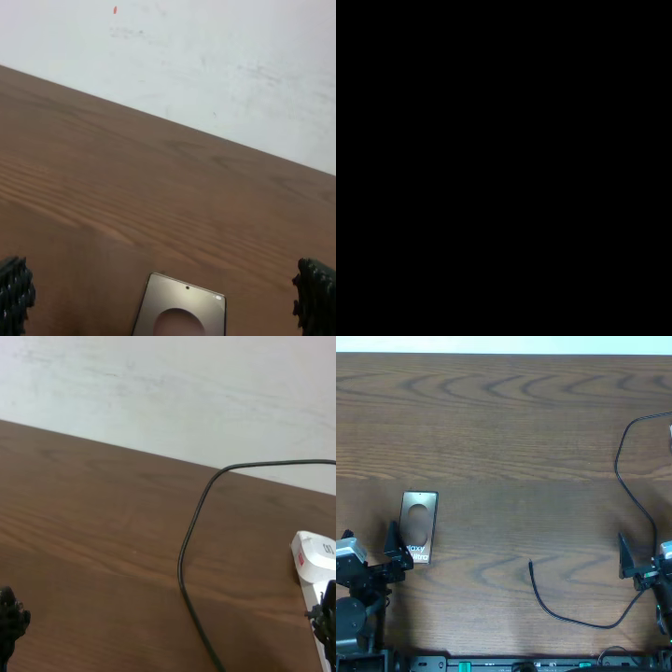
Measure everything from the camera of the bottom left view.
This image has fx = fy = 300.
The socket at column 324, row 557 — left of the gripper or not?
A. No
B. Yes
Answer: A
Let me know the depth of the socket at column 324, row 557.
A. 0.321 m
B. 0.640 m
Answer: A
